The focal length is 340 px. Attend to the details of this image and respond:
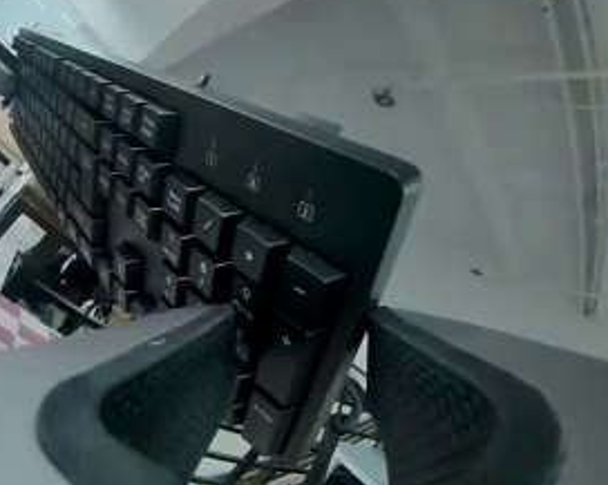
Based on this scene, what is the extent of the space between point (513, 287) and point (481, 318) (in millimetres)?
774

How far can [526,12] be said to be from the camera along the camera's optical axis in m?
1.751

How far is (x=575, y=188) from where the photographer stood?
280.9cm

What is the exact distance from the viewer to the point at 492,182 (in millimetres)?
3511

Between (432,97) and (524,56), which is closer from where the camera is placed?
(524,56)

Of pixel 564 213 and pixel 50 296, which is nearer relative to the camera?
pixel 50 296

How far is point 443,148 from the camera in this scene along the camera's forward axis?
3552mm

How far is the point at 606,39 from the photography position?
139.6cm

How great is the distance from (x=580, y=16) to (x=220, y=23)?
220.6 centimetres

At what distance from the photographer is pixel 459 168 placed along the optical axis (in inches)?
144.93

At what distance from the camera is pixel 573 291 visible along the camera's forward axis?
14.302 ft

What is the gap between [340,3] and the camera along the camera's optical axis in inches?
104.67

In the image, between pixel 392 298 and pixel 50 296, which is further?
pixel 392 298

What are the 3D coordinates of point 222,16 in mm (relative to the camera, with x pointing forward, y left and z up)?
(1560, 467, 1227)

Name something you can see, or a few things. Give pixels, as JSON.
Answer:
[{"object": "keyboard", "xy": [155, 168]}]

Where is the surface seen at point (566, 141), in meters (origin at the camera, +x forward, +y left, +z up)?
(2.430, -2.304, 0.739)

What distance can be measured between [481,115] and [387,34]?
118.3 cm

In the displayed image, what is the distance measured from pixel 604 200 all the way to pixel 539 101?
1226 millimetres
